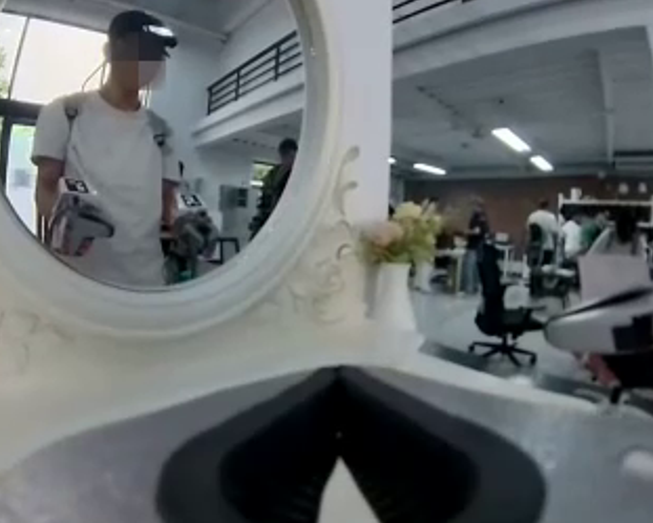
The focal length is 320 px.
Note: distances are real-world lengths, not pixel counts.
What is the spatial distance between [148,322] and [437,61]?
2851 millimetres

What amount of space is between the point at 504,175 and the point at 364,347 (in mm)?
5311

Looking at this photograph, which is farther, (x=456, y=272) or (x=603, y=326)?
(x=456, y=272)

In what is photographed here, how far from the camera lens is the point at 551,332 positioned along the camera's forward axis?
0.224 meters

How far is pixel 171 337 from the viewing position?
36.0cm

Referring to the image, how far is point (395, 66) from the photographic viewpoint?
2.580m

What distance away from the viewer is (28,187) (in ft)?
0.850

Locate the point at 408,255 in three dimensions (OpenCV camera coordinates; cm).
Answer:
(15.7, -1.0, 60.1)

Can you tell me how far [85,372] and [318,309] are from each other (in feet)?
1.124

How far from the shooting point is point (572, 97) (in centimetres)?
275.6

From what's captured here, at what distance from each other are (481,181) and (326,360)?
16.928 feet

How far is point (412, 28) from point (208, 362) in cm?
304.0

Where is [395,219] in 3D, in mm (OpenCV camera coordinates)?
(136, -80, 607)

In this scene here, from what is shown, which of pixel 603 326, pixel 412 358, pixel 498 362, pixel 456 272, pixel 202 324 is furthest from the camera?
pixel 456 272

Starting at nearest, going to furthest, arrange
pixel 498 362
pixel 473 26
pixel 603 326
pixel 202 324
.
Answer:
pixel 603 326 → pixel 202 324 → pixel 473 26 → pixel 498 362

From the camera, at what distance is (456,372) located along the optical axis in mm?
580

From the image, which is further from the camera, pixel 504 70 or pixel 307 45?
pixel 504 70

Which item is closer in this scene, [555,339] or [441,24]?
[555,339]

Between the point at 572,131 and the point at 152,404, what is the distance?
17.370 ft

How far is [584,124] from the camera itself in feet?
11.075

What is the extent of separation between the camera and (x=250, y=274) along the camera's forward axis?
1.401 ft

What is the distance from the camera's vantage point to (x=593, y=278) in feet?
4.859

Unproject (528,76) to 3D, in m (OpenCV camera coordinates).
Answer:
(1.957, -1.713, 2.419)
